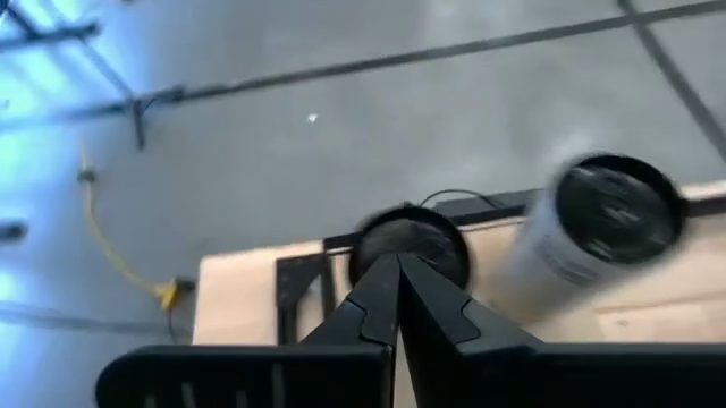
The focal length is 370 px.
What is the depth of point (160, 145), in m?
1.79
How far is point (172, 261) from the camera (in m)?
1.49
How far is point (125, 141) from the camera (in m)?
1.83
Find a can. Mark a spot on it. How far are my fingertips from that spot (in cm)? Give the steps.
Where the fingertips would meet: at (399, 271), depth ~ 11.0 cm
Can: at (604, 227), depth ~ 15.2 cm
Forward = object depth - fingertip depth = 15.2 - 11.0 = 4.2 cm
Right of the fingertips ~ 9.0 cm
Down from the fingertips ~ -1.1 cm
Total distance = sqrt(forward**2 + right**2 + down**2) = sqrt(4.2**2 + 9.0**2 + (-1.1)**2) = 10.0 cm
